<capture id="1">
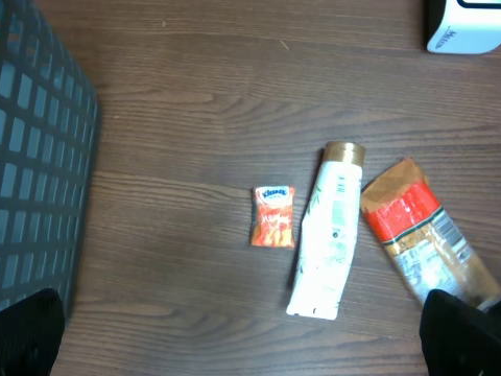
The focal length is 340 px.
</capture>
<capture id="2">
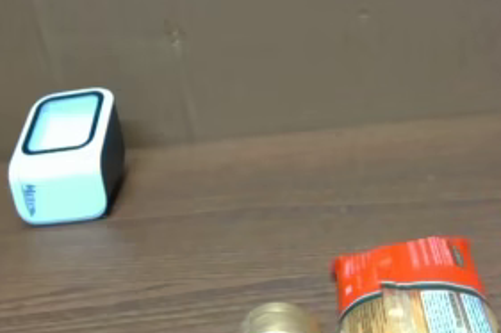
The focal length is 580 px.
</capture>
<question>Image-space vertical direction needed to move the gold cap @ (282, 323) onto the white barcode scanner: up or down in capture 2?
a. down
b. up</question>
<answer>b</answer>
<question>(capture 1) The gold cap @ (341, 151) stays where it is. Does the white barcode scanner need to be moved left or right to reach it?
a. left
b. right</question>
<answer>a</answer>
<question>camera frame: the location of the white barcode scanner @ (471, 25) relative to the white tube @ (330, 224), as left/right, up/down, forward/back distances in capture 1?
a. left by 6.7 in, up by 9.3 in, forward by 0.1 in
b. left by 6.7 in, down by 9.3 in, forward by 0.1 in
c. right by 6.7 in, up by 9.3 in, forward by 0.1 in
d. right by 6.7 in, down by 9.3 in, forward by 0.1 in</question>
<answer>c</answer>
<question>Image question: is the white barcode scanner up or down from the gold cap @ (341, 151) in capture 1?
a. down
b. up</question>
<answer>b</answer>
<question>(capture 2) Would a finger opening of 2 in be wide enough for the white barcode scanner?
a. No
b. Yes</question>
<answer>a</answer>
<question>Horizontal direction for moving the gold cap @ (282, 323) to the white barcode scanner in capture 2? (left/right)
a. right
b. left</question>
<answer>b</answer>
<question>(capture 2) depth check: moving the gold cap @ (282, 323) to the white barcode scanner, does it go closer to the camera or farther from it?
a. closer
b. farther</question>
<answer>b</answer>
